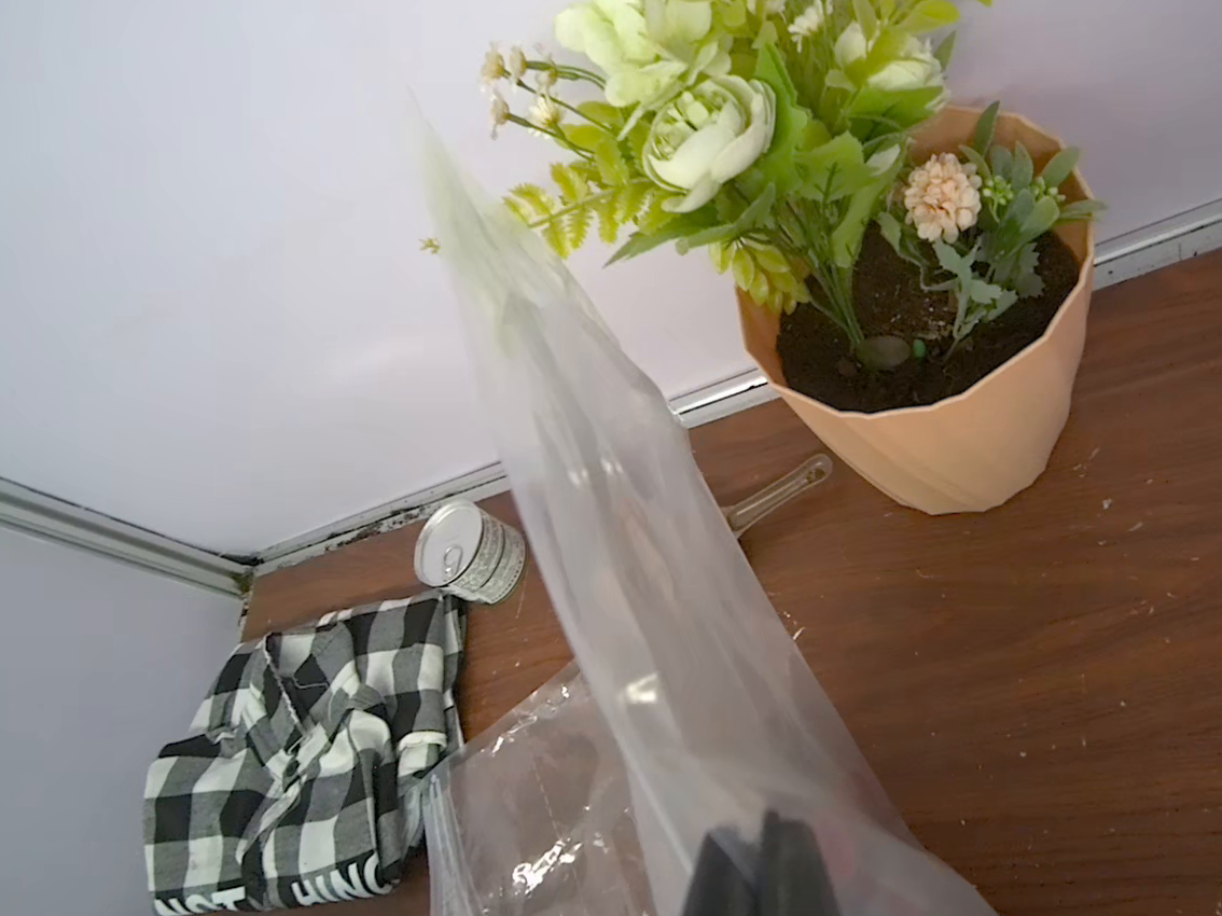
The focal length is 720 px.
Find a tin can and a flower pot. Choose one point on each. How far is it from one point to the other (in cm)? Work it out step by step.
Tin can: pixel (473, 550), depth ~ 64.5 cm
Flower pot: pixel (947, 456), depth ~ 43.0 cm
Offset in the image plane ~ 36.2 cm
Depth offset = 64.5 - 43.0 = 21.5 cm
Total distance = sqrt(offset in the image plane**2 + depth offset**2) = sqrt(36.2**2 + 21.5**2) = 42.1 cm
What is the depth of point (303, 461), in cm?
71.8
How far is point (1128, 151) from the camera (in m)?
0.51
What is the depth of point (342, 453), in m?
0.72
